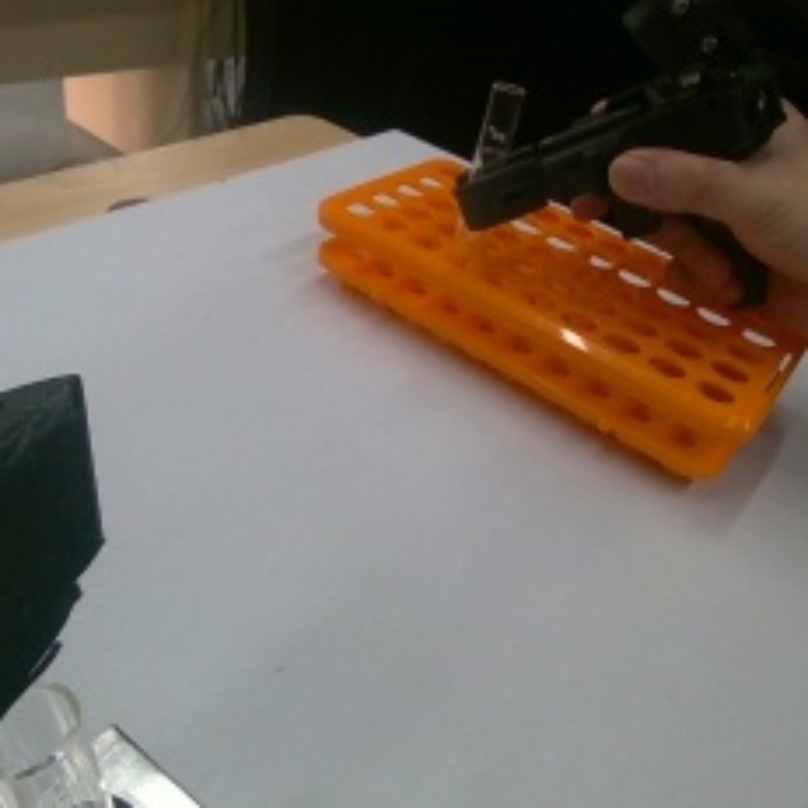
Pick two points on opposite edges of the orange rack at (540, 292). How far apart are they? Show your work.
Physical size ~ 24.2 cm
Edges: (359, 186), (763, 417)
Apparent size = sqrt((763 - 359)**2 + (417 - 186)**2) = 465 px
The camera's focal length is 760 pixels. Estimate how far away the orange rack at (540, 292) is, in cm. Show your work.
Depth = focal length * physical size / apparent size = 760 * 24.2 / 465 = 39.6 cm
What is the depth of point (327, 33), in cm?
140.0
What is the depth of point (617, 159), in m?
0.32
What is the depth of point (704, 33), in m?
0.30
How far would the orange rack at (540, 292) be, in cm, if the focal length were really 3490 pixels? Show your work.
Depth = focal length * physical size / apparent size = 3490 * 24.2 / 465 = 181.6 cm
